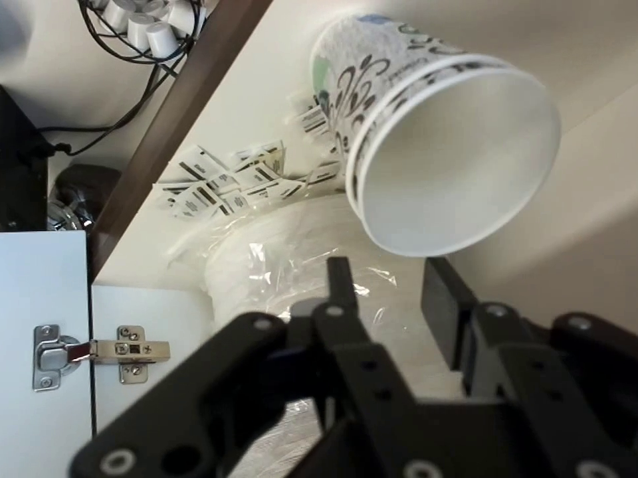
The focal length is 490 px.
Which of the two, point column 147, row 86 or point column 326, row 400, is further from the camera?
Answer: point column 147, row 86
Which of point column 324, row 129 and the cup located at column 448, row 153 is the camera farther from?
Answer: point column 324, row 129
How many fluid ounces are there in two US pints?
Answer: 32 fluid ounces
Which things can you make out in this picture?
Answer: Stacked paper cups, small paper packets, a clear plastic-wrapped bundle, a cabinet hinge, black cables, small white items and a black gripper.
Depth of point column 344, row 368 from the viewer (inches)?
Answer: 3.8 in
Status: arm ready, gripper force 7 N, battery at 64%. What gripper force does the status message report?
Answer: The gripper force is reported as 7 N.
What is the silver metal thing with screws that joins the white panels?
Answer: A cabinet hinge
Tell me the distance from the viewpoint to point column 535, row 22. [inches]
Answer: 12.5 in
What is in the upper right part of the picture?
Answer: Stacked paper cups
